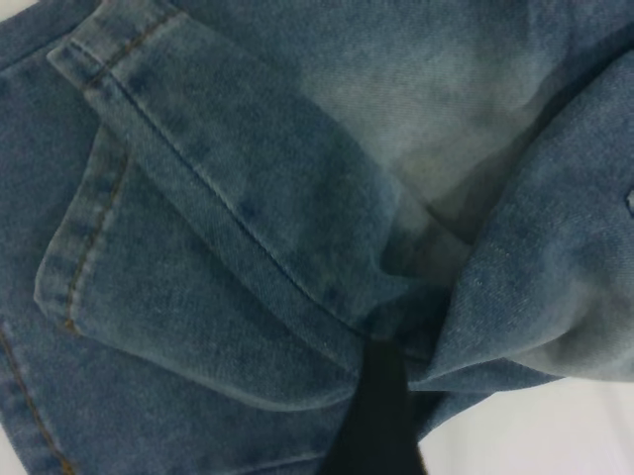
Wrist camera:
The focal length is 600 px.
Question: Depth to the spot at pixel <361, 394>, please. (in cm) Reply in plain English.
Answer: The spot at pixel <361, 394> lies at roughly 10.2 cm from the camera.

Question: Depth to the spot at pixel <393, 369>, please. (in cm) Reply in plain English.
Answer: The spot at pixel <393, 369> lies at roughly 11.1 cm from the camera.

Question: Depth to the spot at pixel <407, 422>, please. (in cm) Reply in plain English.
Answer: The spot at pixel <407, 422> lies at roughly 9.5 cm from the camera.

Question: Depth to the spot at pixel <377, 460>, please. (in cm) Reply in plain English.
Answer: The spot at pixel <377, 460> lies at roughly 8.4 cm from the camera.

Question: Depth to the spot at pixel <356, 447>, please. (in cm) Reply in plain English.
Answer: The spot at pixel <356, 447> lies at roughly 8.7 cm from the camera.

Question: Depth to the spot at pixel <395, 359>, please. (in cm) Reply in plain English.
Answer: The spot at pixel <395, 359> lies at roughly 11.3 cm from the camera.

